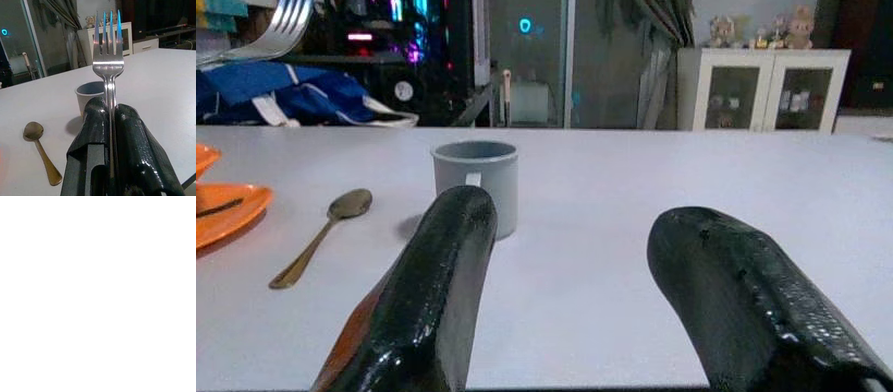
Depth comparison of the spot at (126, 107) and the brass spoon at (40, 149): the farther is the brass spoon at (40, 149).
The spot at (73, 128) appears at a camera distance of 0.366 meters.
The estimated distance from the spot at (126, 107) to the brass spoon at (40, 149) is 0.275 meters.
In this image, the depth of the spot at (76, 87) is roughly 0.378 meters.
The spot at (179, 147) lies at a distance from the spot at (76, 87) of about 0.234 meters.
